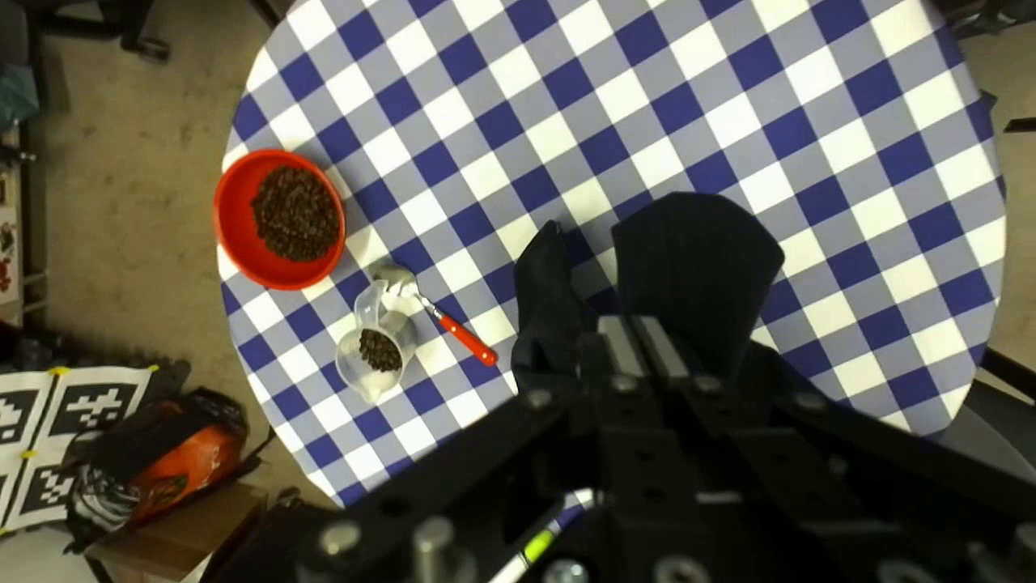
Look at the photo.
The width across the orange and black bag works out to 28.6 centimetres.
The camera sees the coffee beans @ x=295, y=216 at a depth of 73.9 centimetres.
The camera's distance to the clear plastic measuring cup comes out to 76.7 centimetres.
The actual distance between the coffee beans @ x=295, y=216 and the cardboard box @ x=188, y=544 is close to 133.6 centimetres.
